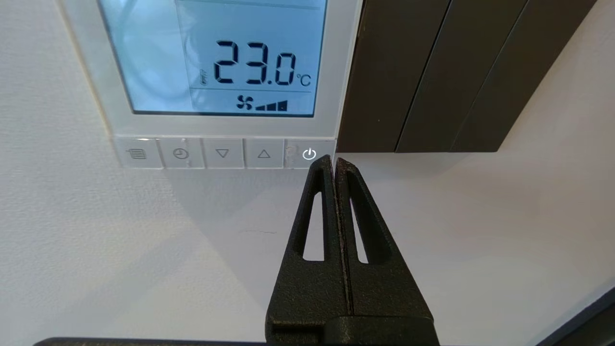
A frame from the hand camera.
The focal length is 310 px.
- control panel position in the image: column 221, row 72
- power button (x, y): column 309, row 154
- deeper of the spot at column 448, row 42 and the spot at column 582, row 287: The spot at column 582, row 287.
